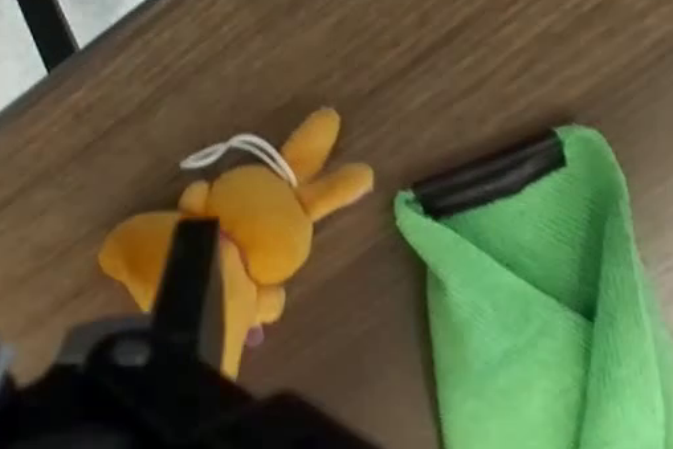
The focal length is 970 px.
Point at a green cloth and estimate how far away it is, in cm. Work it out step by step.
Location: (565, 388)
Endpoints: (431, 333), (648, 288)
Size in pixels = √((648 - 431)² + (333 - 288)²) = 222 px
True size ≈ 7.1 cm
Distance from the camera = focal length · true size / size in pixels = 970 · 7.1 / 222 = 31.0 cm
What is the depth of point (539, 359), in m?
0.326
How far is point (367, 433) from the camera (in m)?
0.357
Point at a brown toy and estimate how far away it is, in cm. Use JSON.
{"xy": [269, 199], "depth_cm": 30.7}
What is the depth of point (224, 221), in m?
0.309
